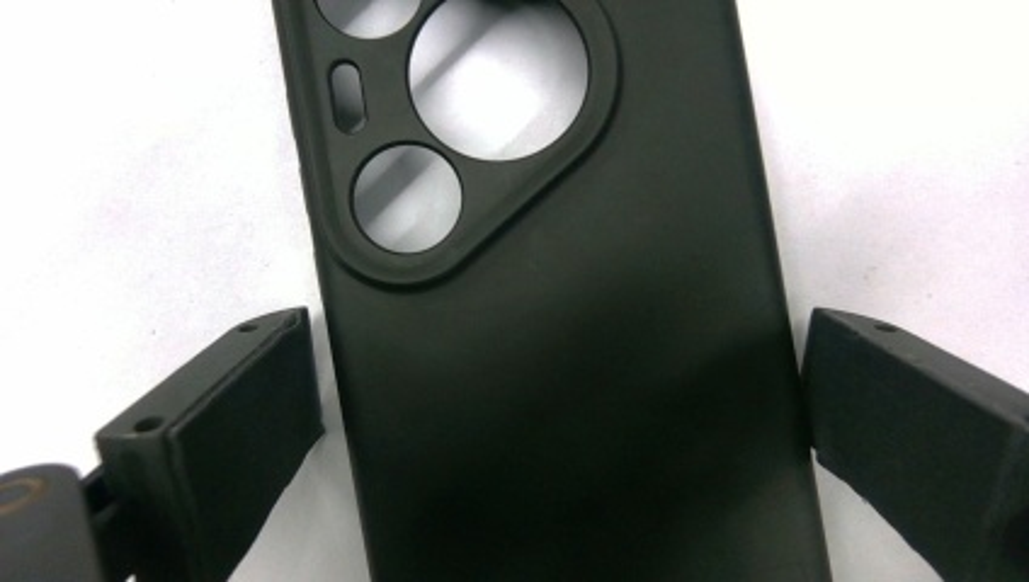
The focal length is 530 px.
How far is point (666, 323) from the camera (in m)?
0.092
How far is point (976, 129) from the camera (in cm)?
9.9
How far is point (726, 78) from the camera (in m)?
0.092
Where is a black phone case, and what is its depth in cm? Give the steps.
Position in the image: (561, 350)
Endpoints: (330, 327), (775, 252)
Span in pixels = √((775 - 330)² + (327 - 252)²) = 451 px
Real span ≈ 7.9 cm
Distance from the camera = focal length × real span / span in pixels = 530 × 7.9 / 451 = 9.3 cm
